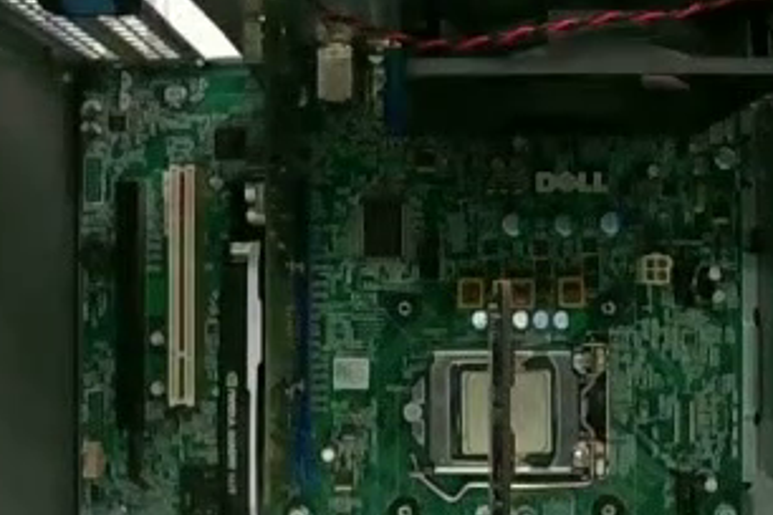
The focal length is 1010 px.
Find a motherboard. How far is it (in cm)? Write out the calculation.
Position in the image: (299, 253)
Endpoints: (82, 386), (741, 386)
Size in pixels = 741 − 82 = 659 px
True size ≈ 24.3 cm
Distance from the camera = focal length × true size / size in pixels = 1010 × 24.3 / 659 = 37.2 cm
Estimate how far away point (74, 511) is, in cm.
36.5
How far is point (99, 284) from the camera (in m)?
0.368
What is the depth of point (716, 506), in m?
0.371
